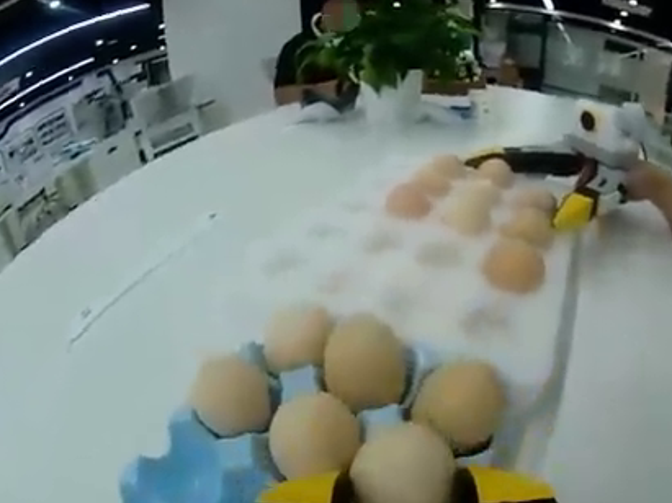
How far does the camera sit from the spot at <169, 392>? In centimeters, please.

21 centimeters.

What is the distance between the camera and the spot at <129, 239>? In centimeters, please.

45 centimeters.

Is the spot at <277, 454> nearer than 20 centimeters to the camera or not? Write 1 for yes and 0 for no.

1

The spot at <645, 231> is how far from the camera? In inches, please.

12 inches.

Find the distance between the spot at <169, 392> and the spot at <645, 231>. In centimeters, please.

52 centimeters.

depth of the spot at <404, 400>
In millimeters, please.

150 millimeters.

